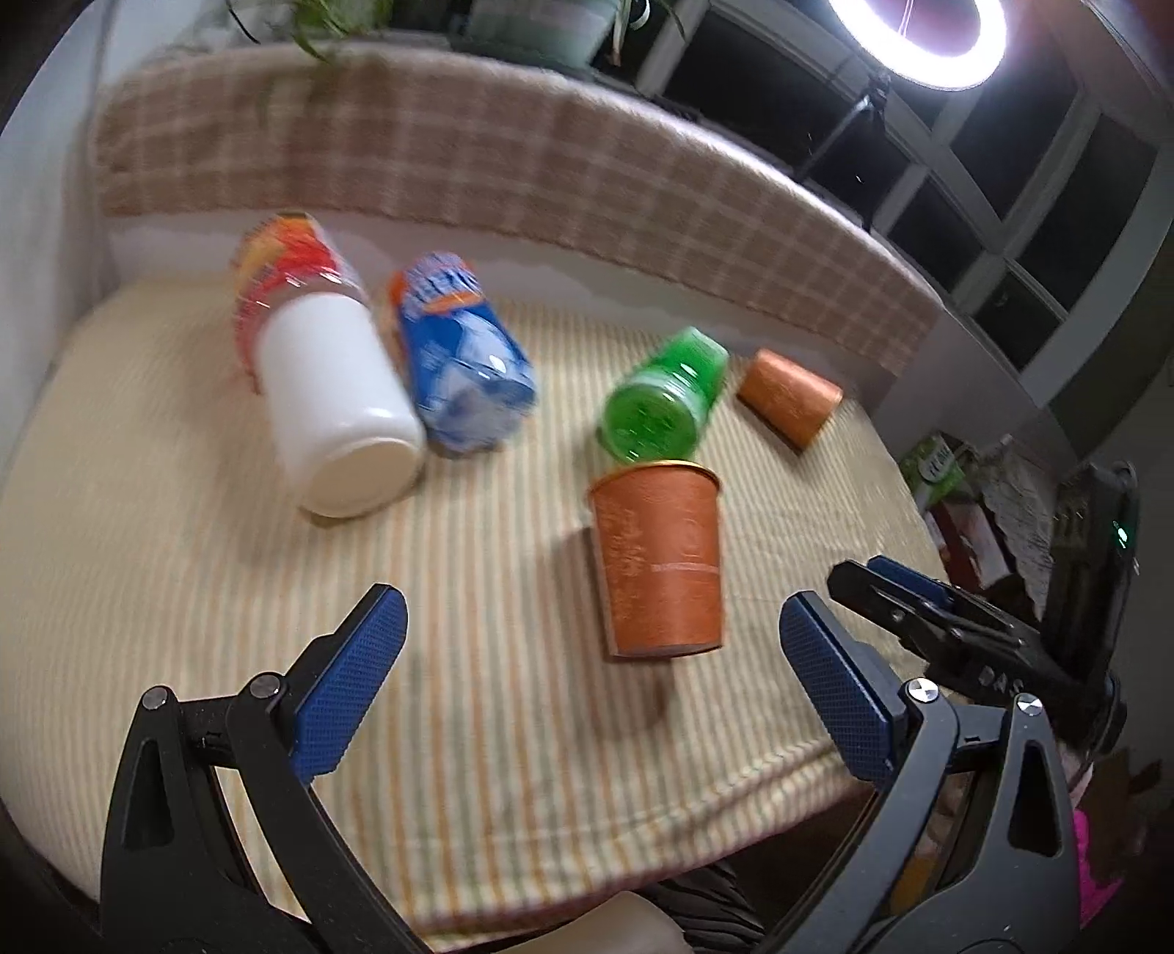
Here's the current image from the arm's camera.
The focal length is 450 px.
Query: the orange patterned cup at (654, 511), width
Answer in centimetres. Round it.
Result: 6 centimetres
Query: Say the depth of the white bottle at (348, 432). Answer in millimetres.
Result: 169 millimetres
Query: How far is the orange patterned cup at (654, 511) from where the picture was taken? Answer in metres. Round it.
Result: 0.20 metres
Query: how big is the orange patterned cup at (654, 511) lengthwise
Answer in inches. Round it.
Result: 4 inches
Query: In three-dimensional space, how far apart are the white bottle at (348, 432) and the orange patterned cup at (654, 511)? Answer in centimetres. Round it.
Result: 14 centimetres
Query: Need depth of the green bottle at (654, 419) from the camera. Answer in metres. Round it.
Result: 0.27 metres
